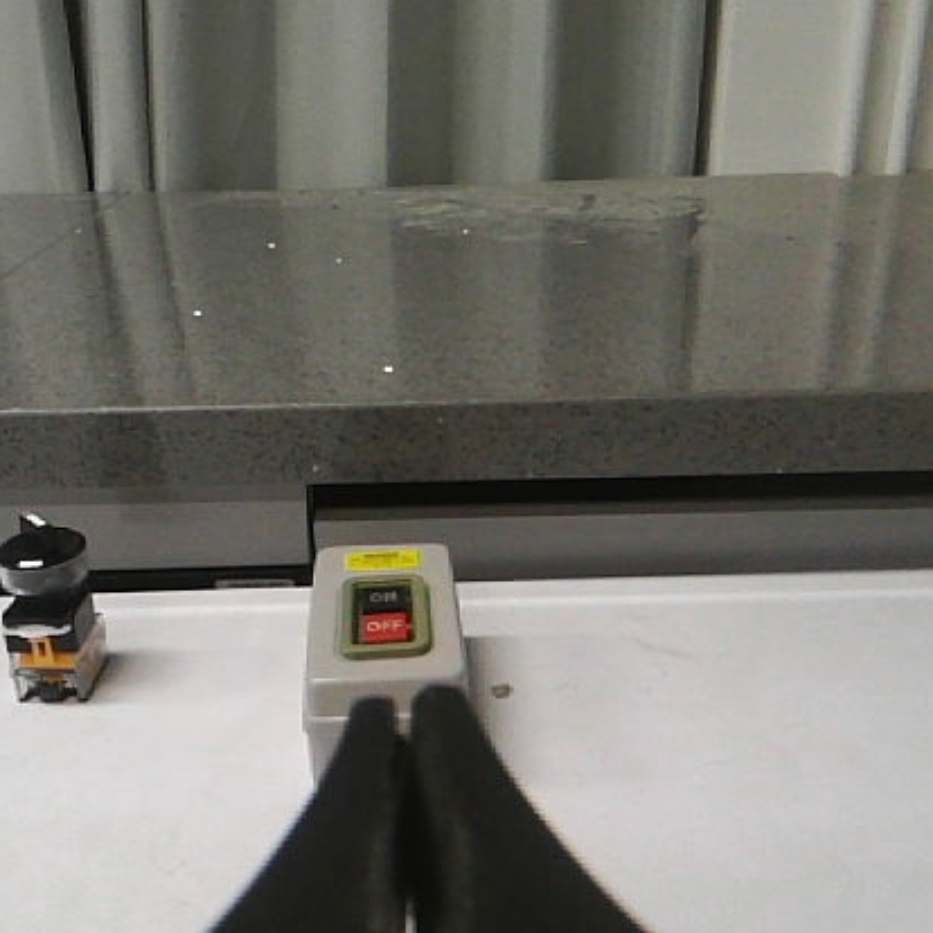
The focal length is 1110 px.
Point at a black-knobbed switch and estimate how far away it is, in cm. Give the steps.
Location: (48, 614)
Opposite edges: (43, 520), (60, 699)
Apparent size = sqrt((60 - 43)^2 + (699 - 520)^2) = 180 px
Actual size ≈ 7.4 cm
Depth = focal length * actual size / apparent size = 1110 * 7.4 / 180 = 45.6 cm
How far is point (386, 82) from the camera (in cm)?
102.4
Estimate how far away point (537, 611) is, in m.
0.511
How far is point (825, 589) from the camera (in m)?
0.525
